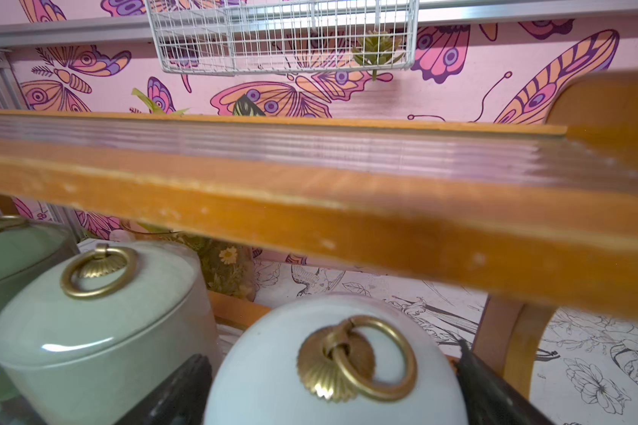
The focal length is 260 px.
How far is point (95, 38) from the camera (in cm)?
43.0
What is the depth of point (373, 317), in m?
0.080
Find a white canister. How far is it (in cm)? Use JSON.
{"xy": [267, 414], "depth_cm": 6.2}
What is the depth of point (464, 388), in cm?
9.0
